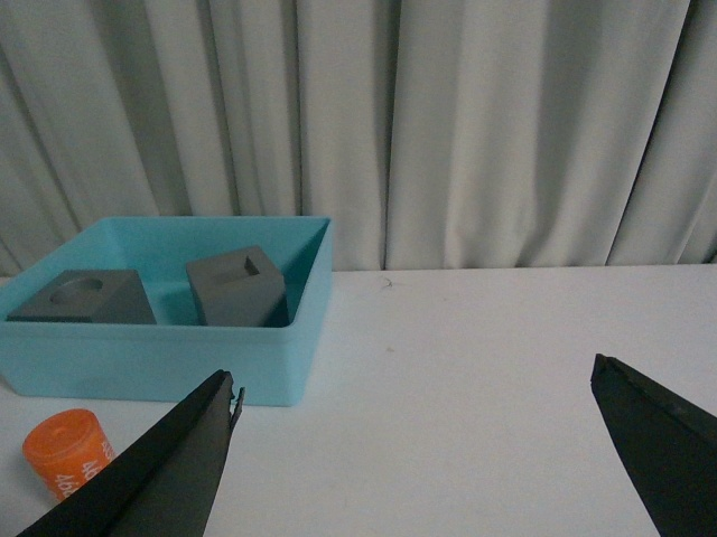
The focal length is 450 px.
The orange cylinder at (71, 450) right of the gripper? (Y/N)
N
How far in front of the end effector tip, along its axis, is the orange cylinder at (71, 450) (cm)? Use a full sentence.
Only counting the approach direction, the orange cylinder at (71, 450) is forward of the fingertip plane by 12.6 cm.
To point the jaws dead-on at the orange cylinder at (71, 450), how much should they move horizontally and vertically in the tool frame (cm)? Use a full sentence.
The in-plane displacement from the gripper axis to the orange cylinder at (71, 450) amounts to 20.7 cm left and 18.9 cm down.
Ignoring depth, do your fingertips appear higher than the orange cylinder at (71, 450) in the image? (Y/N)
Y.
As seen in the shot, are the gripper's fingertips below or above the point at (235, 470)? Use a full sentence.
In the shot, the gripper's fingertips are above the point at (235, 470).
